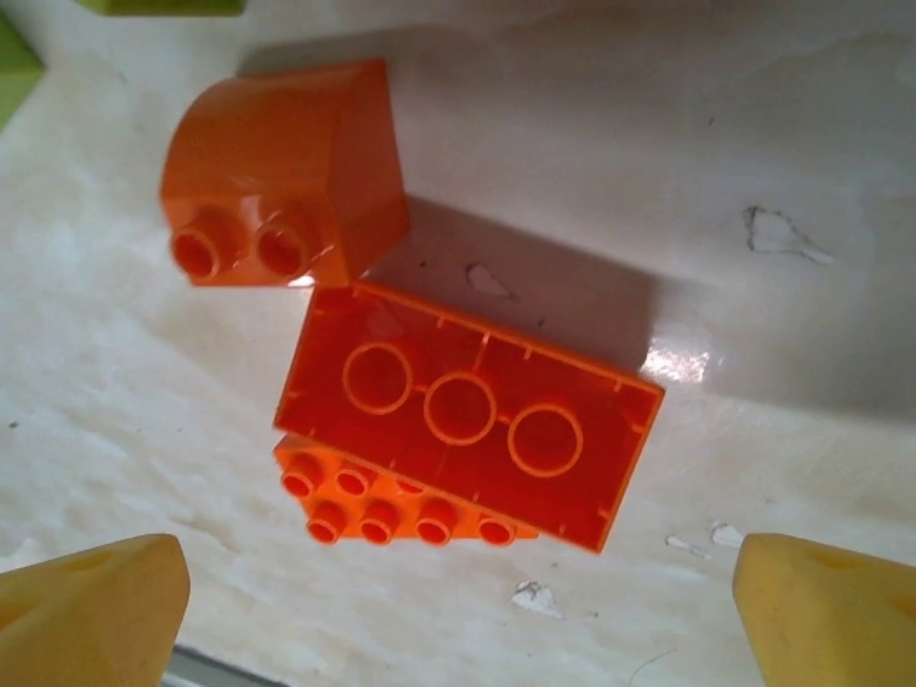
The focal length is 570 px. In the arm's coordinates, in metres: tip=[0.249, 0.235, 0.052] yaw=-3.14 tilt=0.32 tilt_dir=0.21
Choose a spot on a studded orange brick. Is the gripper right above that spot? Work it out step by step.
Studded orange brick: pixel (387, 518)
Going straight down, the gripper lands at: (479, 516)
Gap right in the picture ≈ -0.029 m
Gap up in the picture ≈ -0.029 m
Picture right, in the arm's axes = (cos(yaw), sin(yaw)) = (cos(-3.14), sin(-3.14)) = (-1.000, -0.002)
Picture up, in the arm's axes = (-sin(yaw), cos(yaw)) = (0.002, -1.000)
Move = gap right · picture right + gap up · picture up = -0.029 · (-1.000, -0.002) + (-0.029) · (0.002, -1.000) = (0.029, 0.029) m
Target = tip + move = (0.249, 0.235) + (0.029, 0.029) = (0.278, 0.264) m
Length of the move = √(0.029² + 0.029²) = 0.041 m
Lined up (within 0.02 m)? 0.041 ≥ 0.02, so no
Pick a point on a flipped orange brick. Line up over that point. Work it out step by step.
Flipped orange brick: pixel (465, 415)
Going straight down, the gripper lands at: (479, 516)
Gap right in the picture ≈ -0.006 m
Gap up in the picture ≈ 0.016 m
Picture right, in the arm's axes = (cos(yaw), sin(yaw)) = (cos(-3.14), sin(-3.14)) = (-1.000, -0.002)
Picture up, in the arm's axes = (-sin(yaw), cos(yaw)) = (0.002, -1.000)
Move = gap right · picture right + gap up · picture up = -0.006 · (-1.000, -0.002) + 0.016 · (0.002, -1.000) = (0.006, -0.016) m
Target = tip + move = (0.249, 0.235) + (0.006, -0.016) = (0.255, 0.219) m
Length of the move = √(0.006² + (-0.016)²) = 0.017 m
Already lined up (within 0.02 m)? 0.017 < 0.02, so yes
